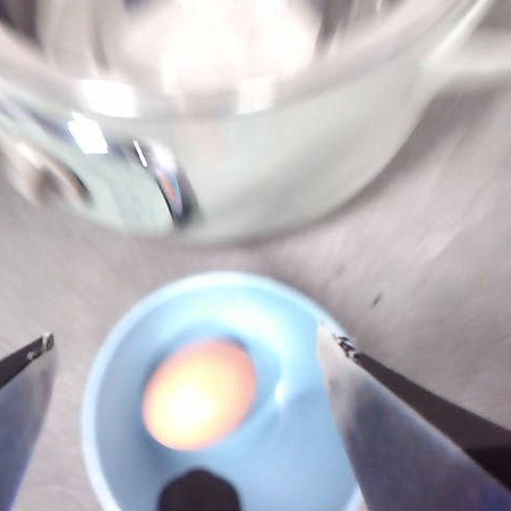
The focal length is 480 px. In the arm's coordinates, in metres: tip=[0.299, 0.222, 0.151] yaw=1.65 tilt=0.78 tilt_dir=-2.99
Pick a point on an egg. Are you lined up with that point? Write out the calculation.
Egg: pixel (198, 396)
Going straight down, the gripper lands at: (204, 391)
Offset right in the image ~ -0.002 m
Offset up in the image ~ -0.003 m
Image right, in the arm's axes = (cos(yaw), sin(yaw)) = (cos(1.65), sin(1.65)) = (-0.079, 0.997)
Image up, in the arm's axes = (-sin(yaw), cos(yaw)) = (-0.997, -0.079)
Move = offset right * image right + offset up * image up = -0.002 * (-0.079, 0.997) + (-0.003) * (-0.997, -0.079) = (0.003, -0.002) m
New position = tip + move = (0.299, 0.222) + (0.003, -0.002) = (0.302, 0.220) m
Distance to move = sqrt(0.003**2 + (-0.002)**2) = 0.004 m
Lined up (within 0.02 m)? 0.004 < 0.02, so yes
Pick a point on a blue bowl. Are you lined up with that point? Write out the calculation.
Blue bowl: pixel (283, 460)
Going straight down, the gripper lands at: (204, 391)
Offset right in the image ~ 0.037 m
Offset up in the image ~ -0.029 m
Image right, in the arm's axes = (cos(yaw), sin(yaw)) = (cos(1.65), sin(1.65)) = (-0.079, 0.997)
Image up, in the arm's axes = (-sin(yaw), cos(yaw)) = (-0.997, -0.079)
Move = offset right * image right + offset up * image up = 0.037 * (-0.079, 0.997) + (-0.029) * (-0.997, -0.079) = (0.026, 0.039) m
New position = tip + move = (0.299, 0.222) + (0.026, 0.039) = (0.325, 0.261) m
Distance to move = sqrt(0.026**2 + 0.039**2) = 0.047 m
Lined up (within 0.02 m)? 0.047 >= 0.02, so no
